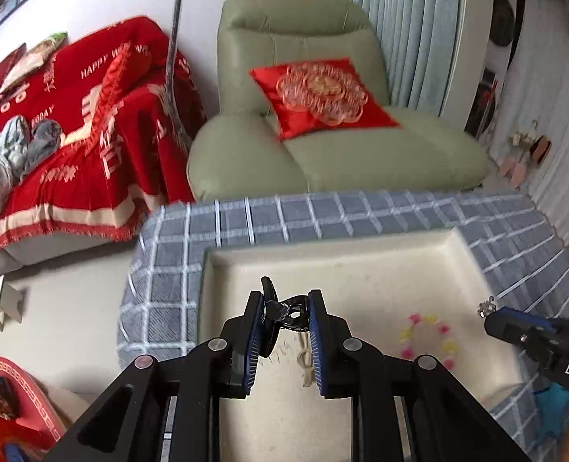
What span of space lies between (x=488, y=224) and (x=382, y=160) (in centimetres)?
33.9

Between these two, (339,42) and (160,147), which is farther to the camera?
(339,42)

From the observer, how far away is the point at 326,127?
2.205ft

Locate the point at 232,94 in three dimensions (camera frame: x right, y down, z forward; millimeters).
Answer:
(-205, -537, 842)

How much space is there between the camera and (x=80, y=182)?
56.6cm

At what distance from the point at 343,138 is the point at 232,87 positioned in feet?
1.687

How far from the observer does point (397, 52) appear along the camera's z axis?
869 millimetres

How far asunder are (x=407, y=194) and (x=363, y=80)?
33.91 inches

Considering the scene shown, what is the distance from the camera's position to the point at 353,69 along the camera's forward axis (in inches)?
31.44

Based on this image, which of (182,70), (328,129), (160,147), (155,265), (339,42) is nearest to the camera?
(155,265)

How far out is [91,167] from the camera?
0.571 metres

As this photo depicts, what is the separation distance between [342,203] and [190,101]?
1058 mm

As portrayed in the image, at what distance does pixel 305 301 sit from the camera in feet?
0.381

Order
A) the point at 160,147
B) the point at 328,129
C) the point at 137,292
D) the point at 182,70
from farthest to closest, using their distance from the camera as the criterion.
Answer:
the point at 182,70 → the point at 328,129 → the point at 160,147 → the point at 137,292

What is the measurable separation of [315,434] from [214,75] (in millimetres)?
1481

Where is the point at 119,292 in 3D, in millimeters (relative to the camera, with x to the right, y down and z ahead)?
(-673, 249, 813)

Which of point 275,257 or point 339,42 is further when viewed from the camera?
point 339,42

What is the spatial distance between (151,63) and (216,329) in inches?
44.31

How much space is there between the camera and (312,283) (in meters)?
0.237

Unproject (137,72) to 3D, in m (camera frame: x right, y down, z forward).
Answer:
(-0.515, -0.555, 0.608)

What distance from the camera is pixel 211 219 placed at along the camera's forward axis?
0.978ft

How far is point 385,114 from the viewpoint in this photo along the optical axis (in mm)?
733

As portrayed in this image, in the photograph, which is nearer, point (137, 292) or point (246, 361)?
point (246, 361)
